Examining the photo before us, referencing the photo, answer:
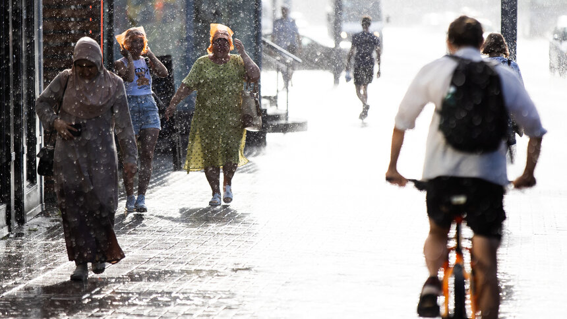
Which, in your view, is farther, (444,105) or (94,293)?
(94,293)

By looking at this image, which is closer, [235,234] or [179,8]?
[235,234]

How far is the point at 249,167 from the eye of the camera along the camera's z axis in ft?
82.2

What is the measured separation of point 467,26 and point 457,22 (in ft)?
0.32

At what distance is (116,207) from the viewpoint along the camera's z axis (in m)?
13.0

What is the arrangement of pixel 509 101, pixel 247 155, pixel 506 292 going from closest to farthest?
pixel 509 101, pixel 506 292, pixel 247 155

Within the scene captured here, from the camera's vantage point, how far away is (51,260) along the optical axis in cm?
1380

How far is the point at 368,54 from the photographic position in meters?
38.3

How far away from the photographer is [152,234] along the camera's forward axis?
15922mm

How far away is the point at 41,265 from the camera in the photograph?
528 inches

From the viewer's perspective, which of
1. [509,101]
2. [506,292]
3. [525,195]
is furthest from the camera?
[525,195]

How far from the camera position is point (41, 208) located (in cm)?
1841

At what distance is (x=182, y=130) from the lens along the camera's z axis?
29.2 metres

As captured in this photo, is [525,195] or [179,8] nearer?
[525,195]

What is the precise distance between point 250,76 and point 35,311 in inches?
325

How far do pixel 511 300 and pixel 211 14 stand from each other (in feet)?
64.9

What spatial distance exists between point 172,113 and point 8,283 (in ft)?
22.0

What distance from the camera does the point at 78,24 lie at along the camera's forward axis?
20.2 m

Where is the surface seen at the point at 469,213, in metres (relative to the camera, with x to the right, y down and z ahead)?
(0.84, 0.24, 8.79)

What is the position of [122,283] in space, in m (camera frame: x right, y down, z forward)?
(-1.01, 0.78, 12.30)

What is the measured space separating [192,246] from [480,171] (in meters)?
6.35

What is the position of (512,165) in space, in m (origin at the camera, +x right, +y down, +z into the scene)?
(2.92, 0.07, 24.91)

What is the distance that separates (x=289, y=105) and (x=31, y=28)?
2776 centimetres
